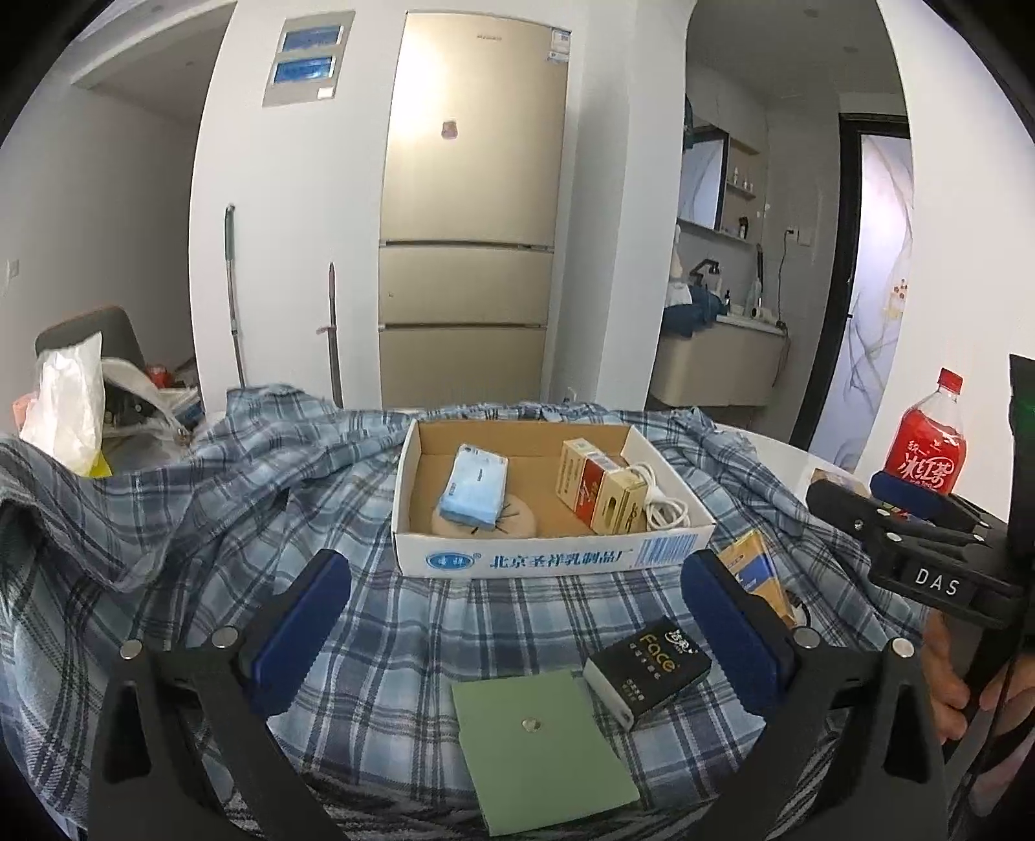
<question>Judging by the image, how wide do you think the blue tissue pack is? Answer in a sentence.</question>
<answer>It's about 1.7 in across.</answer>
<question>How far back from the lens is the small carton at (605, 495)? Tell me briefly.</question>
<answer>Depth: 12.0 in.</answer>
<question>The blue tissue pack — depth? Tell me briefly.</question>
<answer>Approximately 11.4 in.</answer>
